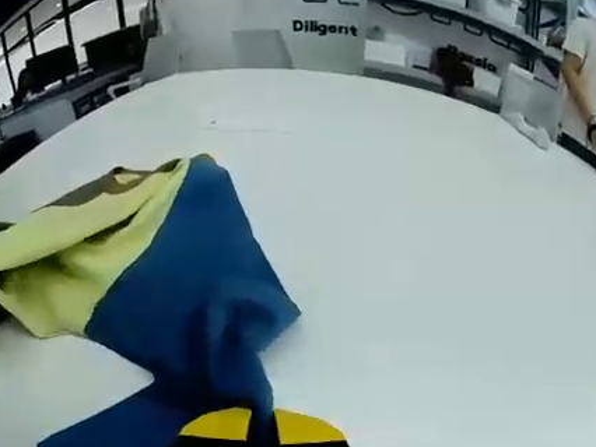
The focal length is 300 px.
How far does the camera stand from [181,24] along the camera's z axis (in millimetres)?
1898

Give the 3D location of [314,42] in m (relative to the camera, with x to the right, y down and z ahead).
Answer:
(0.190, -1.560, 2.187)

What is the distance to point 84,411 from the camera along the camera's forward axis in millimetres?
105

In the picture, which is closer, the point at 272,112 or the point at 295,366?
the point at 295,366

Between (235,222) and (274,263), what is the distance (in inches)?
1.82

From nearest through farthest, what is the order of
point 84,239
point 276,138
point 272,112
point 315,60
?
1. point 84,239
2. point 276,138
3. point 272,112
4. point 315,60

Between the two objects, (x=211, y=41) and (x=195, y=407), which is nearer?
(x=195, y=407)

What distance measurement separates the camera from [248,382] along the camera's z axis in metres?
0.106

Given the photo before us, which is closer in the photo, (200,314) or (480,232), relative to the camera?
(200,314)

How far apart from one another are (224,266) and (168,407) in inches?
3.56

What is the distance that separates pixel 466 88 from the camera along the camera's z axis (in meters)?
1.598

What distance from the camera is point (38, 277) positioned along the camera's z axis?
155 mm

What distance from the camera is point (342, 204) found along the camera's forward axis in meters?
0.268

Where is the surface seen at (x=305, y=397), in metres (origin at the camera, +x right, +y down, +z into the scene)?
(0.006, 0.088, 0.132)

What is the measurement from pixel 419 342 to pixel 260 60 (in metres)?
2.003

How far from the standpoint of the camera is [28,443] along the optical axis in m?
0.078

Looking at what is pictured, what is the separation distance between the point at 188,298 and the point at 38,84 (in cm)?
299.5

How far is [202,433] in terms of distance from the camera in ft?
0.232

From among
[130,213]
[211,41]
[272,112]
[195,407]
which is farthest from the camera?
[211,41]

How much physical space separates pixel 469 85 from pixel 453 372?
2.104 m

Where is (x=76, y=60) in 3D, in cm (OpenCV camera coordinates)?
(-201.9, -174.2, 195.4)

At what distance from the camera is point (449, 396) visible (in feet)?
0.433

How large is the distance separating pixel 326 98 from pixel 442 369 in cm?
56.0
